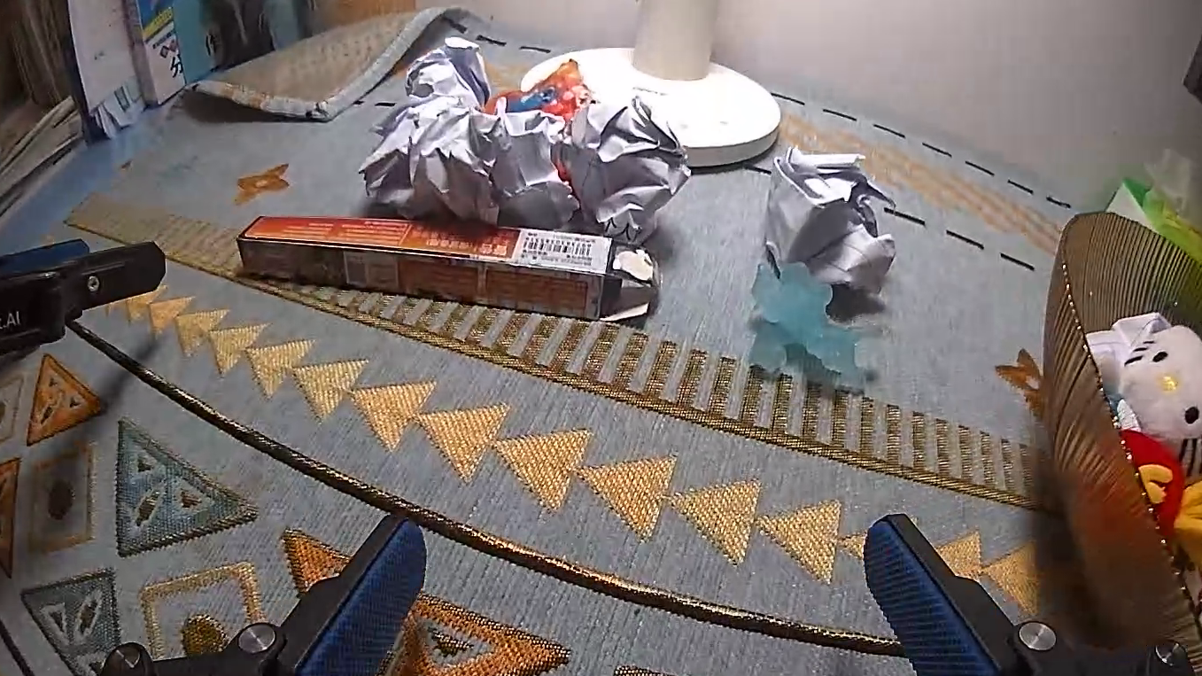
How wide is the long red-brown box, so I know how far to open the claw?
~2.8 cm.
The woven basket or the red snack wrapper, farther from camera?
The red snack wrapper.
